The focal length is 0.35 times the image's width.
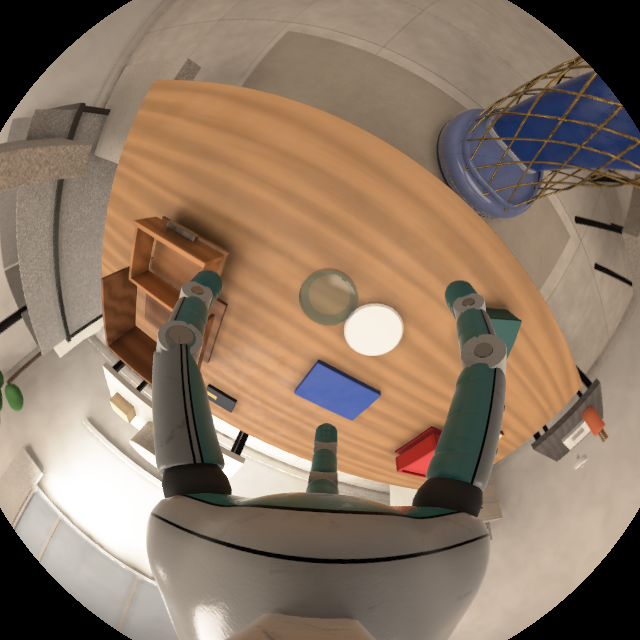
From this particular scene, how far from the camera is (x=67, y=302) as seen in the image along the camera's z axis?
2.204 feet

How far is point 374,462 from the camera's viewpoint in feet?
2.012

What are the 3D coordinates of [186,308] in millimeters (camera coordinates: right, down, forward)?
(-55, -5, 81)

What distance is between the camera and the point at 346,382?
0.445 m

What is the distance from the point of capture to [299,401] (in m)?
0.511

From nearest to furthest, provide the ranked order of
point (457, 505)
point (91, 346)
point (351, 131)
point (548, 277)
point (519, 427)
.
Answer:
point (457, 505) < point (351, 131) < point (519, 427) < point (548, 277) < point (91, 346)

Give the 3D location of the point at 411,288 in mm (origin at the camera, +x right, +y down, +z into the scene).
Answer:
(155, -53, 355)

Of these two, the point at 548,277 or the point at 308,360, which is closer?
the point at 308,360

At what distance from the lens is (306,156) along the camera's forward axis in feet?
0.922

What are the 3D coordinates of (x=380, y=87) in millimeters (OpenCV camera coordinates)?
(301, -1155, 647)

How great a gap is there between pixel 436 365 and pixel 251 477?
2.273 metres

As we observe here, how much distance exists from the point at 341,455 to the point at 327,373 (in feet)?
1.186

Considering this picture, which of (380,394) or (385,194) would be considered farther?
(380,394)

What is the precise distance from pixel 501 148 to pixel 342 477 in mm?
3148

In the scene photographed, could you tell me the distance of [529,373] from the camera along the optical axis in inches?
15.54

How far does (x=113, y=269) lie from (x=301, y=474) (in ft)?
8.370

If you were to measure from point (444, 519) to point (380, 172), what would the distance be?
370 millimetres

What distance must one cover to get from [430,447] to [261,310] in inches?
20.61

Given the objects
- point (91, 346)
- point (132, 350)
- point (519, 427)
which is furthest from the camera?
point (91, 346)

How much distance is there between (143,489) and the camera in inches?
43.48

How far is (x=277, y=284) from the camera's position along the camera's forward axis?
385 millimetres

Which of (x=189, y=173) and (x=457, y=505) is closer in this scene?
(x=457, y=505)

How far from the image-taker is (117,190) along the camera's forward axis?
31.8cm
